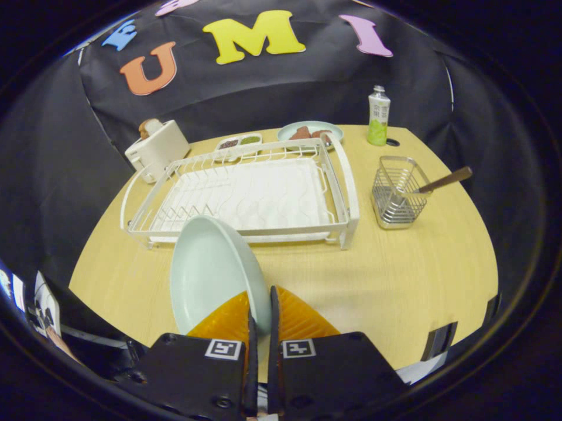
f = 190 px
I'm trying to figure out if the pale green plate at (209,272) or pixel (390,233) is closer to the camera. Which?
A. the pale green plate at (209,272)
B. pixel (390,233)
A.
Does the wooden table at (400,275) or the white dish rack at (247,196) sit farther from the camera?
A. the white dish rack
B. the wooden table
A.
Which has more distance from the camera: pixel (229,260) or the small bottle at (379,116)?
A. pixel (229,260)
B. the small bottle at (379,116)
B.
The white toaster at (157,149) vs pixel (331,91): is the first one nearer the camera?
A. Yes
B. No
A.
How far back from the lens is pixel (128,197)?
A. 14.6 cm
B. 46.8 cm
C. 83.8 cm
D. 26.1 cm
B.
